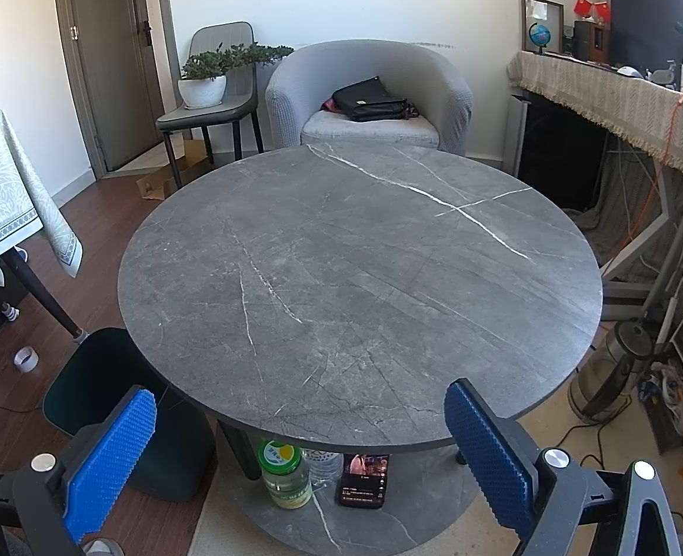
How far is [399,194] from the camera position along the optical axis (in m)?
0.393

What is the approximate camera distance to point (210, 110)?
1.339 meters

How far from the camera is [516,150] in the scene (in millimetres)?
1448

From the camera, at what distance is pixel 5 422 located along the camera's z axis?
61.3 cm

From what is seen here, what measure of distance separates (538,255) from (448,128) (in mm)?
949

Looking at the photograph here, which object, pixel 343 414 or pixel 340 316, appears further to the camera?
pixel 340 316

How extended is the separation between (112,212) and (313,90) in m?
1.178

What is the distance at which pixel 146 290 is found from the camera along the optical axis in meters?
0.265

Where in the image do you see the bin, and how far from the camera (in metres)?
(94, 384), 0.536 metres

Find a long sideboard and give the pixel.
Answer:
(665, 131)

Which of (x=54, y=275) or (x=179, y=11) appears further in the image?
(x=179, y=11)

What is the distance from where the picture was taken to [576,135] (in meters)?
1.289

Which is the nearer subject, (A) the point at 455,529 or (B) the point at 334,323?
(B) the point at 334,323

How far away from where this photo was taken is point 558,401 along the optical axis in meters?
0.723

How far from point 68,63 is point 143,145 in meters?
0.959

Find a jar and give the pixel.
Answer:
(283, 475)

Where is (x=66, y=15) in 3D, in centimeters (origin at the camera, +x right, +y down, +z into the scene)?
(-167.5, -171.0, 132.0)

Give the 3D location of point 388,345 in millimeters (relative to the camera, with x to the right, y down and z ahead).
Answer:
(30, 42, 221)

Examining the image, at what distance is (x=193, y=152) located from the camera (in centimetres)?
183.7

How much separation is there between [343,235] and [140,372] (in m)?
0.532
